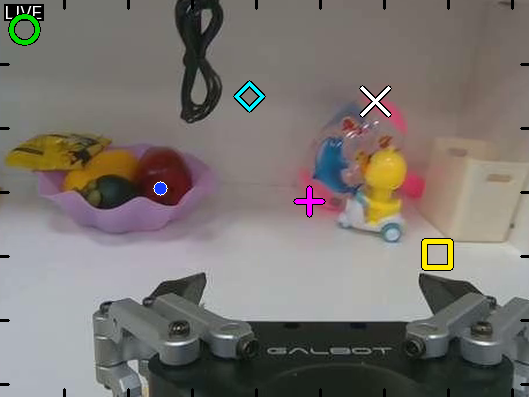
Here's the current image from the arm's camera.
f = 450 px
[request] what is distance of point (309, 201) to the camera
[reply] About 68.0 cm from the camera.
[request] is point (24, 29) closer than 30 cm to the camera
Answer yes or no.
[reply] no
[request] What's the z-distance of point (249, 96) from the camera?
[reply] The depth is 64.8 cm.
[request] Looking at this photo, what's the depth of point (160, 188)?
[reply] 56.3 cm or so.
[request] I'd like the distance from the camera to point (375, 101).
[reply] Around 61.2 cm.
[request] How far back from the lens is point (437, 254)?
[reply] About 57.4 cm.
